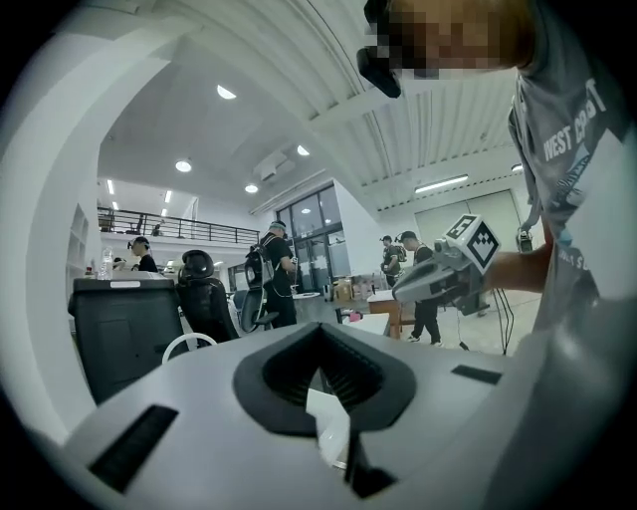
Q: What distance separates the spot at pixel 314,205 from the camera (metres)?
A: 6.116 m
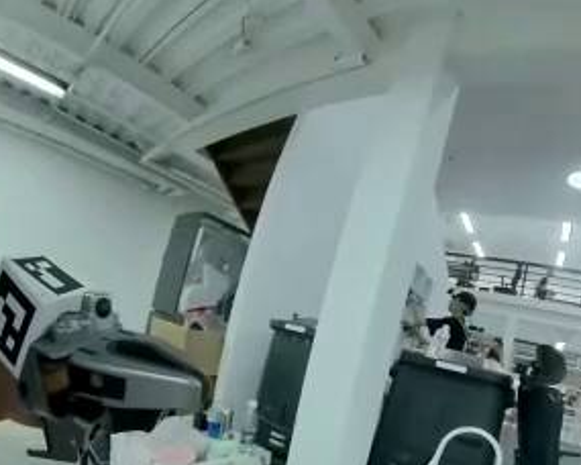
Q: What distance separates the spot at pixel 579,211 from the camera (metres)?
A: 4.222 m
